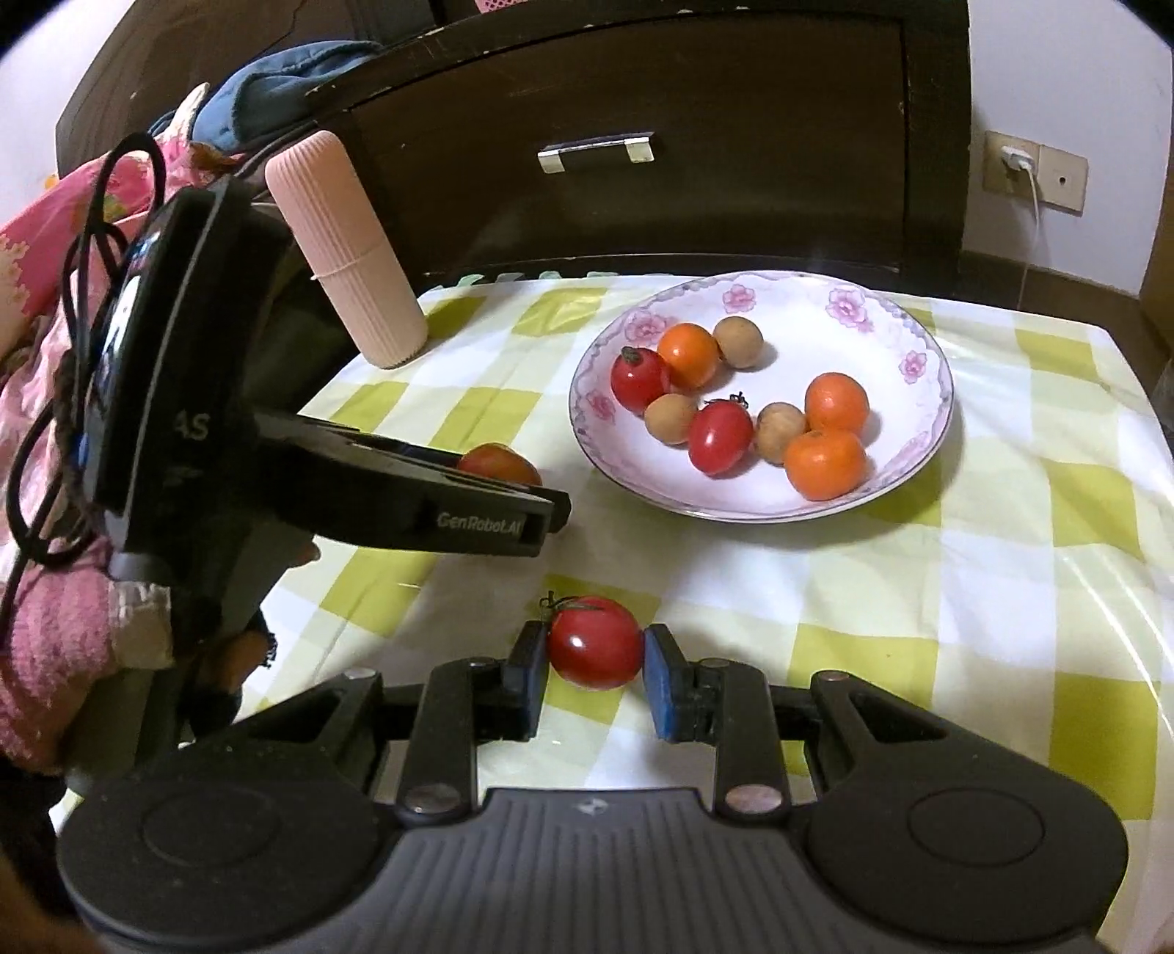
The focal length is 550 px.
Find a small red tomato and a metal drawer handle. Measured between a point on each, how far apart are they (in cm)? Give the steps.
Small red tomato: pixel (596, 646), depth ≈ 13.6 cm
Metal drawer handle: pixel (595, 151), depth ≈ 34.3 cm
Gap in the image plane ≈ 29.9 cm
Depth gap = 34.3 - 13.6 = 20.7 cm
Straight-line distance = √(gap in the image plane² + depth gap²) = √(29.9² + 20.7²) = 36.4 cm
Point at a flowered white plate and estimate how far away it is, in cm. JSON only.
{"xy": [918, 346], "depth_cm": 22.7}
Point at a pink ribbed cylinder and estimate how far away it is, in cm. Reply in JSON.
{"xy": [345, 257], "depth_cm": 31.7}
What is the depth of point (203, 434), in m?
0.098
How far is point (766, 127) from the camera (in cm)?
29.9
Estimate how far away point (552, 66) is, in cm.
30.3
